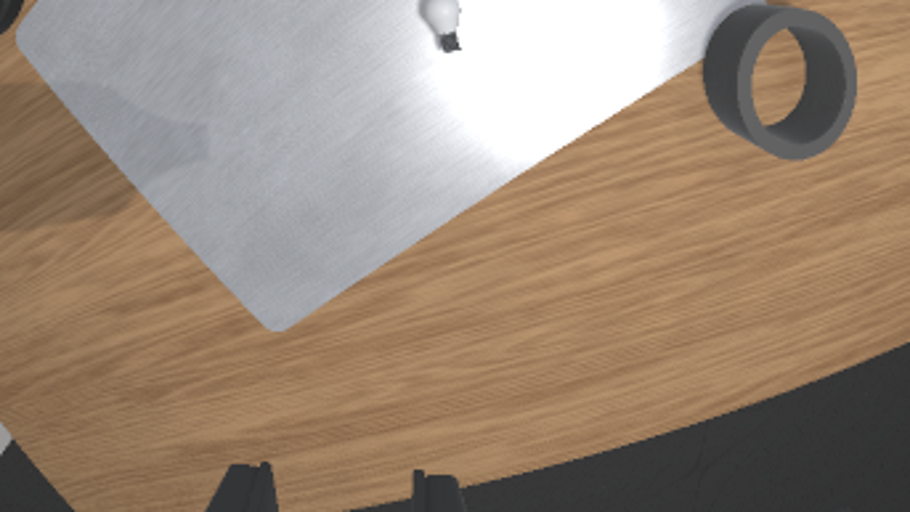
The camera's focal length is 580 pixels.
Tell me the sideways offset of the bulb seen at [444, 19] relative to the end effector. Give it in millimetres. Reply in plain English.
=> The lateral move that lines the hand up with the bulb seen at [444, 19] is 30 millimetres right.
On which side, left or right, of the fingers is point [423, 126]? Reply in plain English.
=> The side of the gripper that point [423, 126] is on is the right.
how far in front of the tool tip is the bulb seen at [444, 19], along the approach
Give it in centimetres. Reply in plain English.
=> Ignoring sideways offset, the bulb seen at [444, 19] is ahead of the fingertips along the gripper's axis by 27.1 centimetres.
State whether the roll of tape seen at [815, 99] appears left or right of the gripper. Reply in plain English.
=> The roll of tape seen at [815, 99] lies to the gripper's right.
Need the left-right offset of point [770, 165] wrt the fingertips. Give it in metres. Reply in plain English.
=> With respect to the gripper tips, the lateral displacement of point [770, 165] is 0.271 metres right.
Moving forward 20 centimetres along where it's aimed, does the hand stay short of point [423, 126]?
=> yes
